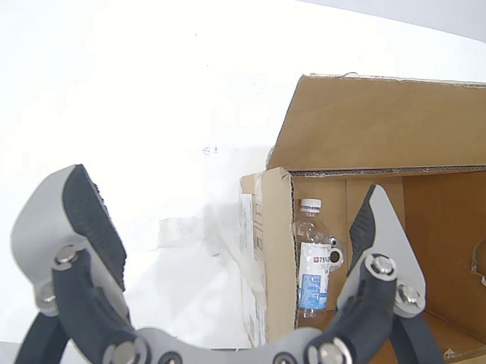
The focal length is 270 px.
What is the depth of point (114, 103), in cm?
42.1
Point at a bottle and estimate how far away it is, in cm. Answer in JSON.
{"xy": [319, 255], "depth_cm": 38.5}
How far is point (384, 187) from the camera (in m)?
0.476
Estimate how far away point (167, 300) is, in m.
0.421
